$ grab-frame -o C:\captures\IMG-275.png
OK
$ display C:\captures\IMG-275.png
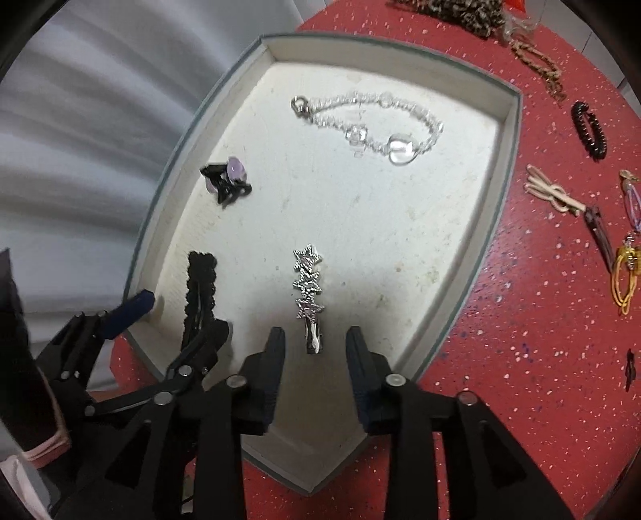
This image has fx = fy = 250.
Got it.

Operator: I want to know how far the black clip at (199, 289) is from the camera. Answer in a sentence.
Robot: Seen from the camera, the black clip at (199, 289) lies at a depth of 16.7cm.
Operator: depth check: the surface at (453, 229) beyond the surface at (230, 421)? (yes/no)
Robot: Yes
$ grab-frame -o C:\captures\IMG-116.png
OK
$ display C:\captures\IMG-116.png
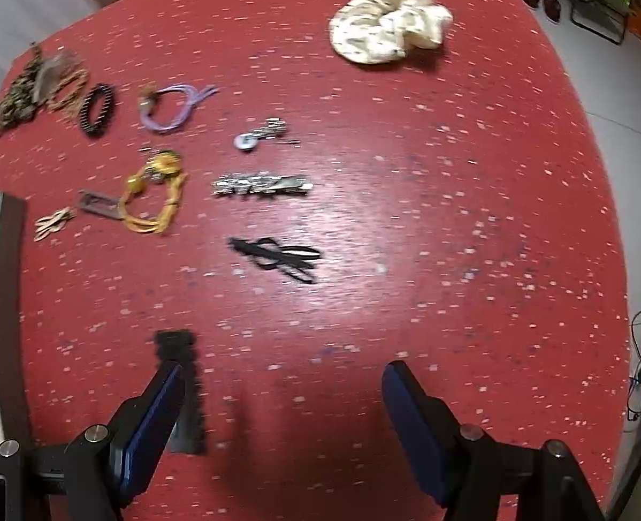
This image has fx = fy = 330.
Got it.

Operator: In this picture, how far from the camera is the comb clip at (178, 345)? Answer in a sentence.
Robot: Relative to the camera, the comb clip at (178, 345) sits at a depth of 18.2cm.
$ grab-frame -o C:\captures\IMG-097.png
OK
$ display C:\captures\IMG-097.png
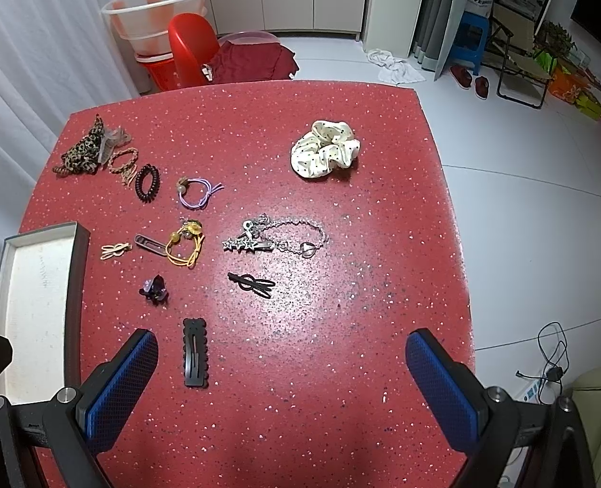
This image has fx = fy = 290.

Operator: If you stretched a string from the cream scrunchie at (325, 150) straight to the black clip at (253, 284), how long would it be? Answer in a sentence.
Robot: The vector from the cream scrunchie at (325, 150) to the black clip at (253, 284) has a length of 19.5cm.
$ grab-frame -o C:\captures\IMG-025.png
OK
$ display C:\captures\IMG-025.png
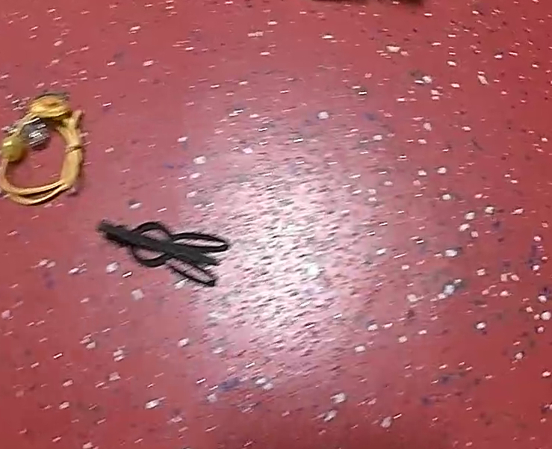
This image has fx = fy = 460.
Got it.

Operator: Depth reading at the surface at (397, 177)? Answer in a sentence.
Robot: The estimated depth of the surface at (397, 177) from the camera is 19.4cm.
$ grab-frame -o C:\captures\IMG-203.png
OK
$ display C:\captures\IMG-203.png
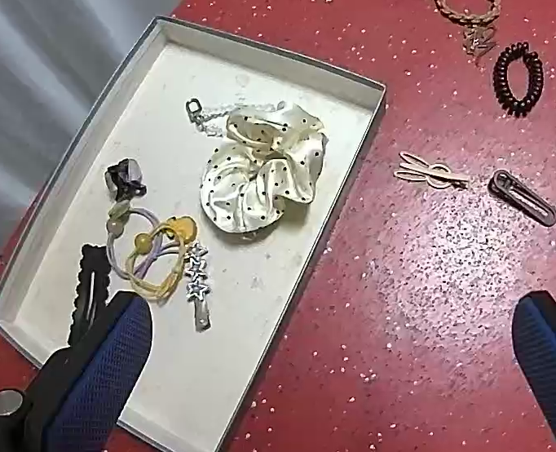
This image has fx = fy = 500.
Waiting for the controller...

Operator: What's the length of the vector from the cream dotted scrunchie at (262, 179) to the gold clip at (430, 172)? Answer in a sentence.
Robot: Taking depth into account, the cream dotted scrunchie at (262, 179) and the gold clip at (430, 172) are 12.1cm apart.
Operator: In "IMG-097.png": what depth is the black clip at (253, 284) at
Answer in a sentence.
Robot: The range from the camera to the black clip at (253, 284) is 33.3cm.
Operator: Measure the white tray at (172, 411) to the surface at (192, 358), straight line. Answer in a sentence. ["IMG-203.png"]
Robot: The real-world distance between the white tray at (172, 411) and the surface at (192, 358) is approximately 4.2cm.
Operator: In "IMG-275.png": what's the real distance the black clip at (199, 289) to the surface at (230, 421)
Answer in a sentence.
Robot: From the black clip at (199, 289) to the surface at (230, 421) it is 12.6cm.
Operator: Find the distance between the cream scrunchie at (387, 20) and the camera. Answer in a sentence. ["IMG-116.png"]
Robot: The z-distance from the camera to the cream scrunchie at (387, 20) is 19.4cm.
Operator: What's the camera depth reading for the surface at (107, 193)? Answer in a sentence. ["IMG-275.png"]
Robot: The camera sees the surface at (107, 193) at a depth of 29.1cm.
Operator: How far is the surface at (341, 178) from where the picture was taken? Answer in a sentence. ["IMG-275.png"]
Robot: From the lens, the surface at (341, 178) is about 14.2cm away.
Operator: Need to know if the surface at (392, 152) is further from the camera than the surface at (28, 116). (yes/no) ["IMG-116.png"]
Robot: No
